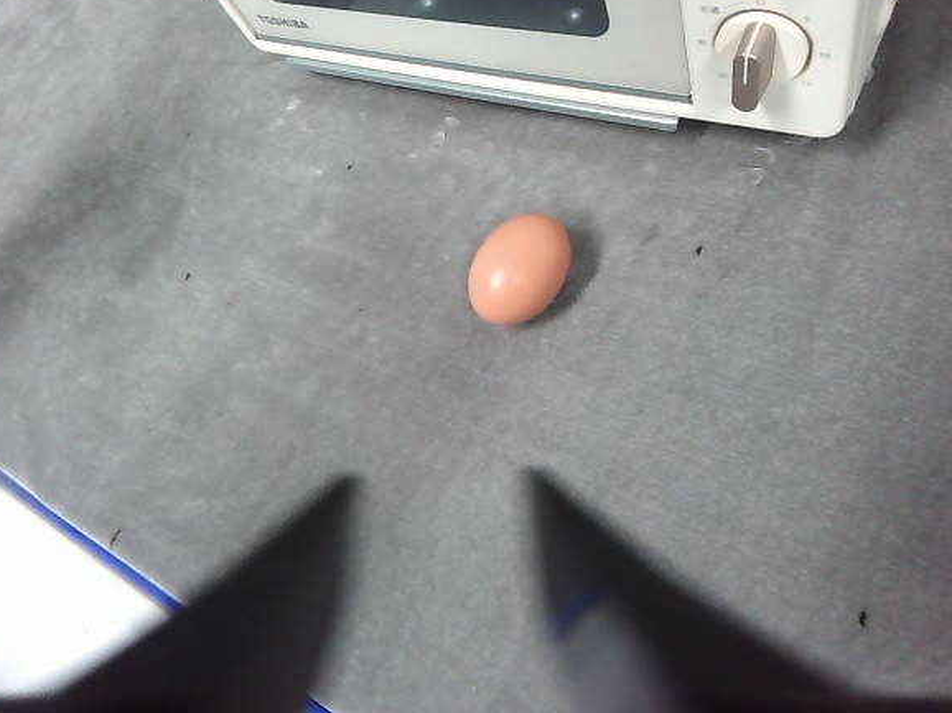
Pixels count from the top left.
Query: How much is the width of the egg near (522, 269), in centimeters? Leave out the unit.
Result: 4.2
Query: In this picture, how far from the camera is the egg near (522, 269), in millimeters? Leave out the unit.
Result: 339
